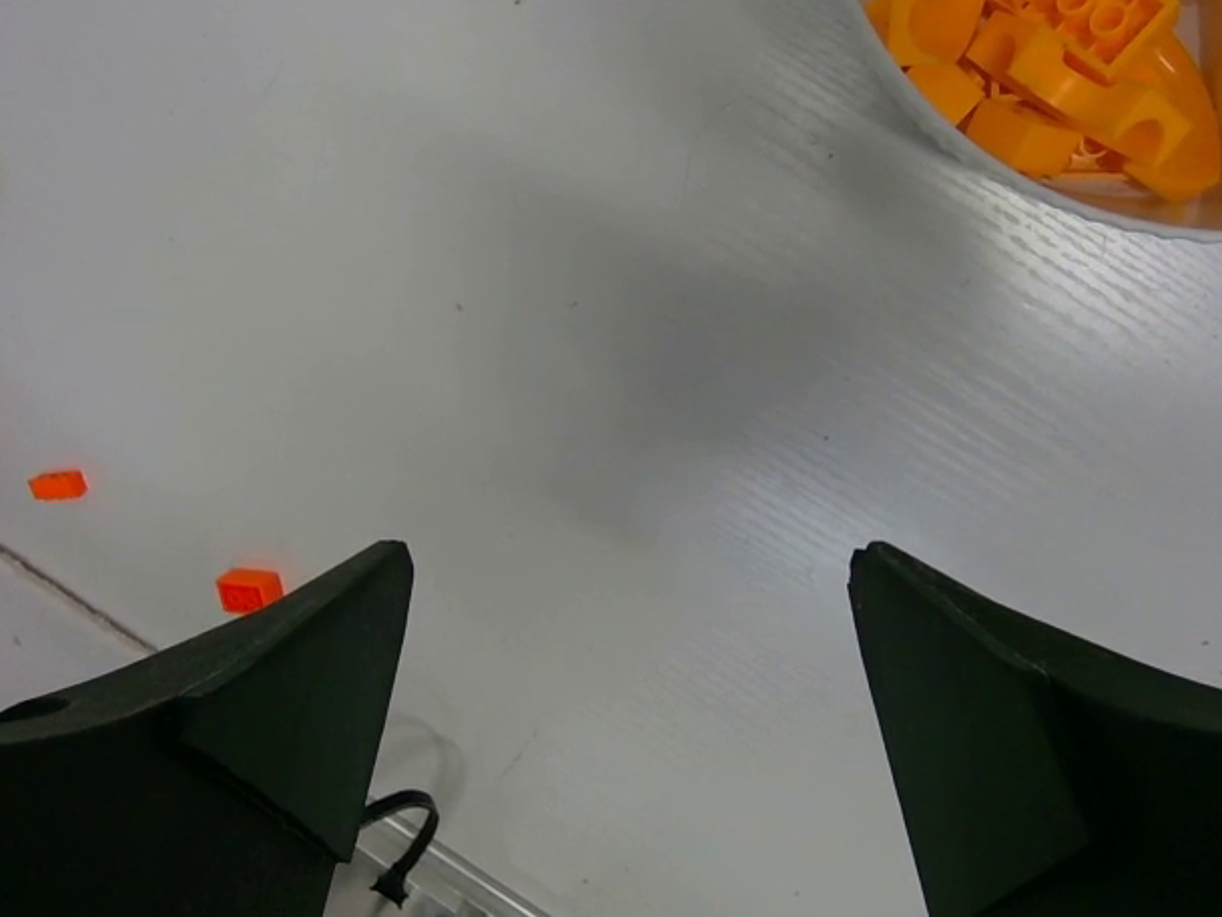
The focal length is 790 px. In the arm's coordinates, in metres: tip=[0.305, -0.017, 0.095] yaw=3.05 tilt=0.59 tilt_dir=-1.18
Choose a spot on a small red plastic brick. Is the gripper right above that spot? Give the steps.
Small red plastic brick: at (51, 486)
Going straight down, the gripper lands at: (734, 398)
Offset right in the picture ≈ -0.301 m
Offset up in the picture ≈ -0.064 m
Picture right, in the arm's axes = (cos(yaw), sin(yaw)) = (cos(3.05), sin(3.05)) = (-0.996, 0.091)
Picture up, in the arm's axes = (-sin(yaw), cos(yaw)) = (-0.091, -0.996)
Move = offset right · picture right + offset up · picture up = -0.301 · (-0.996, 0.091) + (-0.064) · (-0.091, -0.996) = (0.306, 0.036) m
Goal = tip + move = (0.305, -0.017) + (0.306, 0.036) = (0.611, 0.019) m
Distance to move = √(0.306² + 0.036²) = 0.308 m
Lined up (within 0.02 m)? 0.308 ≥ 0.02, so no
